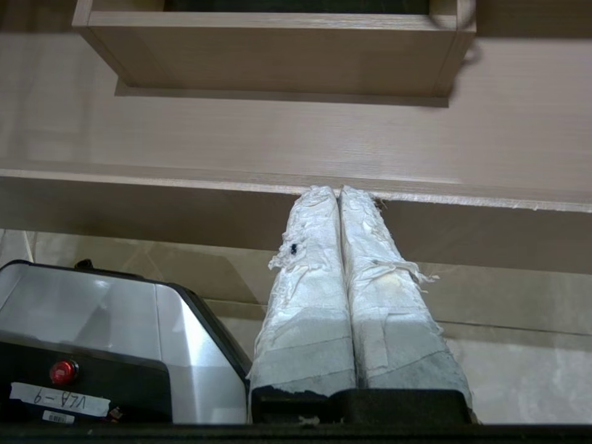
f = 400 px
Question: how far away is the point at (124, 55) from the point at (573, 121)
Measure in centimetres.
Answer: Around 53.0 cm.

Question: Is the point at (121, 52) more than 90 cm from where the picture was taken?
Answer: No.

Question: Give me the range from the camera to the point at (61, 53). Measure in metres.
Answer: Around 0.554 m.

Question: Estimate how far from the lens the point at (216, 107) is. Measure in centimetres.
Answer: Around 51.1 cm.

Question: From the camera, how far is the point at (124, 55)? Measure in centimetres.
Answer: Around 46.8 cm.

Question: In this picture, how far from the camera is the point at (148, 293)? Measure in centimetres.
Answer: Around 47.8 cm.

